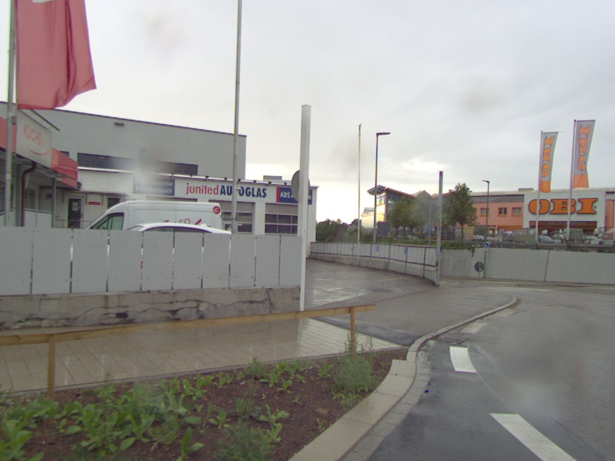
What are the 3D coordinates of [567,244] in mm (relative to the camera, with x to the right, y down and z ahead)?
(17854, 965, 36072)

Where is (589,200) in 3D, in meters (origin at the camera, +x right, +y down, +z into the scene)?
(37.34, -3.81, 69.86)

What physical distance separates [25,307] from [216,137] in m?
41.5

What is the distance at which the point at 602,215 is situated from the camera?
6907 cm

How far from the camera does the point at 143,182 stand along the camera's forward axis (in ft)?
95.3

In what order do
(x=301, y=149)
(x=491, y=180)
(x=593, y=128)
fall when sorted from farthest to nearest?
(x=491, y=180), (x=593, y=128), (x=301, y=149)

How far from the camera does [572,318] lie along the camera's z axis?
1107 cm

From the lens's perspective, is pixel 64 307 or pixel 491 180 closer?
pixel 64 307

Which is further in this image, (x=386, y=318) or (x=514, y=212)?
(x=514, y=212)

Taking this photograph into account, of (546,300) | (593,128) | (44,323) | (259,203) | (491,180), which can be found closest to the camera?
(44,323)

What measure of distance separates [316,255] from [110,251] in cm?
2623

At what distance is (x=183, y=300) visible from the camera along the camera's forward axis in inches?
312

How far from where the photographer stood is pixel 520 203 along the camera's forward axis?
78799 millimetres

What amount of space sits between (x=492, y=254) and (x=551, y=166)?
8.79 metres

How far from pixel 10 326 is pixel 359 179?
2189 centimetres

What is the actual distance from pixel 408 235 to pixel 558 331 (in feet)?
205

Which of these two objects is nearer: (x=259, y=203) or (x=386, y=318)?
(x=386, y=318)

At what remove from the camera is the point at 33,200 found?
25635mm

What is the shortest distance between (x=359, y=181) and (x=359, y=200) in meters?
0.97

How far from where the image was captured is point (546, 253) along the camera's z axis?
3709 centimetres

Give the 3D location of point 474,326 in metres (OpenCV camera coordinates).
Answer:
(3.07, 1.72, 9.52)

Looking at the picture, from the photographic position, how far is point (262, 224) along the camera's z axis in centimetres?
3257

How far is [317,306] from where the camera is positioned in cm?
1082
